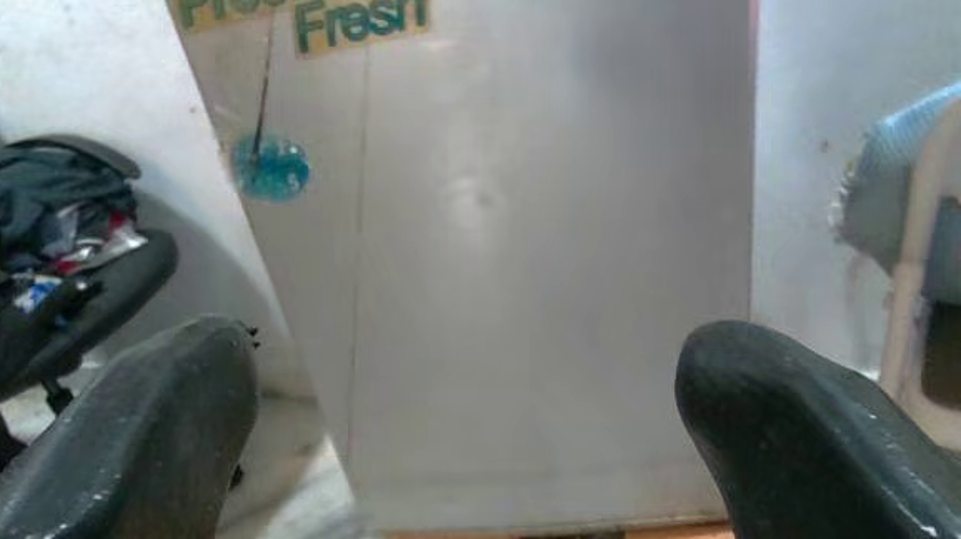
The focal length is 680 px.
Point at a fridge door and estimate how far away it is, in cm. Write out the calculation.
Position in the image: (545, 213)
Opposite edges: (250, 223), (753, 223)
Apparent size = 753 - 250 = 503 px
Real size ≈ 47.5 cm
Depth = focal length · real size / apparent size = 680 · 47.5 / 503 = 64.2 cm
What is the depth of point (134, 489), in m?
0.063
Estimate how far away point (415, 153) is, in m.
0.620
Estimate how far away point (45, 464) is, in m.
0.063
